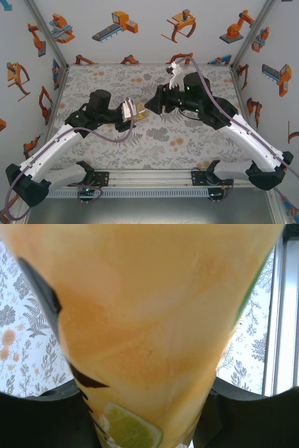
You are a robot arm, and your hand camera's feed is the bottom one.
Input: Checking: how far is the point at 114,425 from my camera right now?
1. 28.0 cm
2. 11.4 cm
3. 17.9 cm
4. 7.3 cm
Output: 4
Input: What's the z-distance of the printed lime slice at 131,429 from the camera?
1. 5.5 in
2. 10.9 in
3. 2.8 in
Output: 3
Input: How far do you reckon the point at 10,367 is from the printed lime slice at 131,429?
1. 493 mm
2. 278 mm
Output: 1
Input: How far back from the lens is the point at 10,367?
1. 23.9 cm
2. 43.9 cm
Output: 2
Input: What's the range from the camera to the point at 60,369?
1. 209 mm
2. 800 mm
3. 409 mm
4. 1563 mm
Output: 3
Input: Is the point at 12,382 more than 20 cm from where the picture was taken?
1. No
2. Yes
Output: 2
